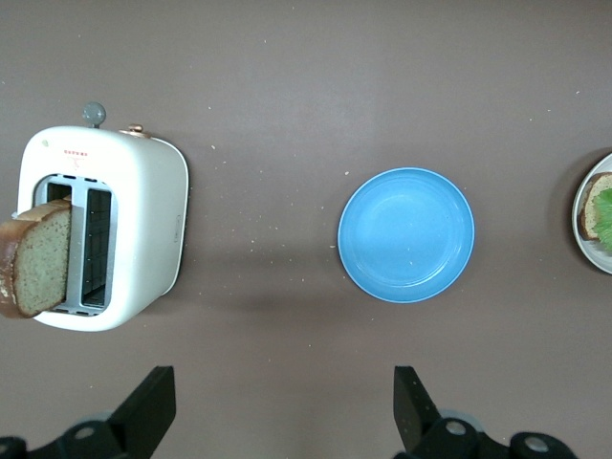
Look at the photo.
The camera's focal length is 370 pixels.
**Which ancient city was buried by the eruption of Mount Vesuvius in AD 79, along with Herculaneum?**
Pompeii was buried by that eruption.

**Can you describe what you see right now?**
I see a white toaster with a slice of bread at one of its slots, an empty blue plate, and part of a white plate with bread and something green and leafy, all on a grey-brown surface.

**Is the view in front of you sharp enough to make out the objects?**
Yes, the picture is reasonably sharp and evenly lit.

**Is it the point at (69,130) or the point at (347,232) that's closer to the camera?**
point at (69,130)

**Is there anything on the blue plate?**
No, it's empty.

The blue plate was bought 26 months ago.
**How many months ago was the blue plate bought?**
The blue plate was bought 26 months ago.

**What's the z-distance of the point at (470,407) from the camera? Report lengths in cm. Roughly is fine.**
60

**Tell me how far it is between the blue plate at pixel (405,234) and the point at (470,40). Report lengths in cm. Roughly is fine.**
29

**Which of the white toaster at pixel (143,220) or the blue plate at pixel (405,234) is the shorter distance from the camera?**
white toaster

